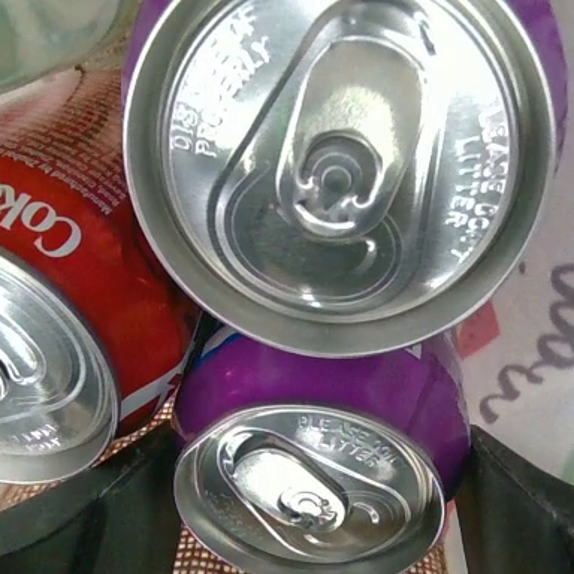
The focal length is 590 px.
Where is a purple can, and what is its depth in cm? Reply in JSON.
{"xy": [317, 470], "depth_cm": 11.1}
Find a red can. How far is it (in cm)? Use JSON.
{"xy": [26, 329], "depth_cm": 8.9}
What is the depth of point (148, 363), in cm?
9.8
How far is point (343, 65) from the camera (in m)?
0.07
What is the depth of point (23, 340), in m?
0.09
